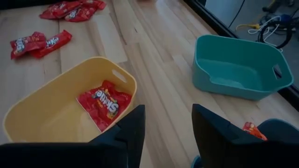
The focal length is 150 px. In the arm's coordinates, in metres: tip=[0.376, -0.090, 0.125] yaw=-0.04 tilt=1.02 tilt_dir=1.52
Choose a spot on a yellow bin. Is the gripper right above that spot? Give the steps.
Yellow bin: pixel (28, 122)
Going straight down, the gripper lands at: (156, 156)
Offset right in the picture ≈ -0.176 m
Offset up in the picture ≈ 0.034 m
Picture right, in the arm's axes = (cos(yaw), sin(yaw)) = (cos(-0.04), sin(-0.04)) = (0.999, -0.040)
Picture up, in the arm's axes = (-sin(yaw), cos(yaw)) = (0.040, 0.999)
Move = offset right × picture right + offset up × picture up = -0.176 × (0.999, -0.040) + 0.034 × (0.040, 0.999) = (-0.174, 0.041) m
Goal = tip + move = (0.376, -0.090) + (-0.174, 0.041) = (0.202, -0.049) m
Length of the move = √((-0.174)² + 0.041²) = 0.179 m
Lined up (within 0.02 m)? 0.179 ≥ 0.02, so no
